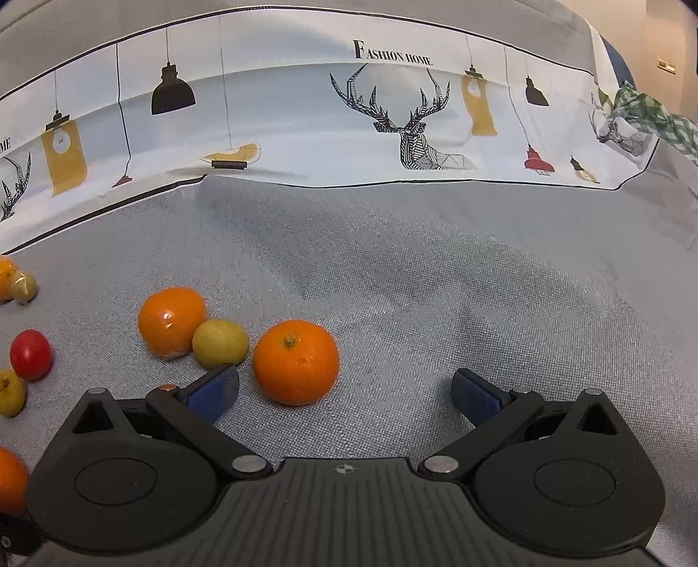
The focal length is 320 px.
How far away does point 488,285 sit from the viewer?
0.539ft

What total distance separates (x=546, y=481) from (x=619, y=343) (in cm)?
12.3

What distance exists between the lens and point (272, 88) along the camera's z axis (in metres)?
0.33

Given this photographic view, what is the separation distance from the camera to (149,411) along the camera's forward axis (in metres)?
0.07

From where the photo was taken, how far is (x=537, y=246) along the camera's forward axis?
0.24 m

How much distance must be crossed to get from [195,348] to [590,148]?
767 millimetres

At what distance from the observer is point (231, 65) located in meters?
0.30

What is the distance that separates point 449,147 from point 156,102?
0.39m

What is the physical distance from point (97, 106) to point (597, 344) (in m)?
0.52

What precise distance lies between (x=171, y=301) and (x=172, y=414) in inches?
3.42

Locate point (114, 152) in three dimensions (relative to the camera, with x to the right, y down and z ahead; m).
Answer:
(-0.290, -0.174, 0.303)

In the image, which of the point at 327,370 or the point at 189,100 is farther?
the point at 189,100

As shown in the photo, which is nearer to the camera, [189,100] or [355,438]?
[355,438]

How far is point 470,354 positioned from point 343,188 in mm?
212

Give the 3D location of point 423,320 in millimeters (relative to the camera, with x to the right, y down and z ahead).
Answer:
(40, 14, 167)

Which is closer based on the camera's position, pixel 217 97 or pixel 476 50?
pixel 217 97

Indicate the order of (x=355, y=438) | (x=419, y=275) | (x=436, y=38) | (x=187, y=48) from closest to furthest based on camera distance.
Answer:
(x=355, y=438)
(x=419, y=275)
(x=187, y=48)
(x=436, y=38)

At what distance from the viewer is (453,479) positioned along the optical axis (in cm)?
5.3

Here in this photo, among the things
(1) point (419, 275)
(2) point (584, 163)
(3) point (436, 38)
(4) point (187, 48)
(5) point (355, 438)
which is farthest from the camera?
(2) point (584, 163)

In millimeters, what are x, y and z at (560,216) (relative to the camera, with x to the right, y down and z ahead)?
(245, -87, 310)

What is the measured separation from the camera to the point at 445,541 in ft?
0.12

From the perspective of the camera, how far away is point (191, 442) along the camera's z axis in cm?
6.2

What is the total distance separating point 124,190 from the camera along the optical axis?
0.24m
